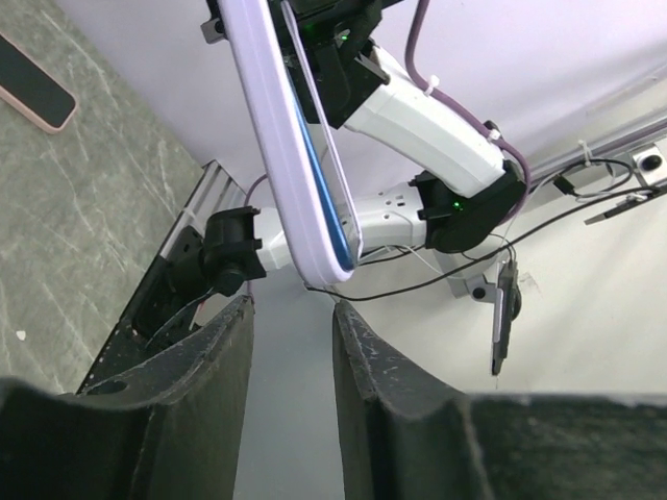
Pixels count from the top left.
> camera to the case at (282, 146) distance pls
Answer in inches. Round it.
5
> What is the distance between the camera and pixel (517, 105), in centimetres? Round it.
77
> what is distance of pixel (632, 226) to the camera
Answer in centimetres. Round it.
104
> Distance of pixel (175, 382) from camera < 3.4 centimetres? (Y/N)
N
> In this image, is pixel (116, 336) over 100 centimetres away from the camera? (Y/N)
N
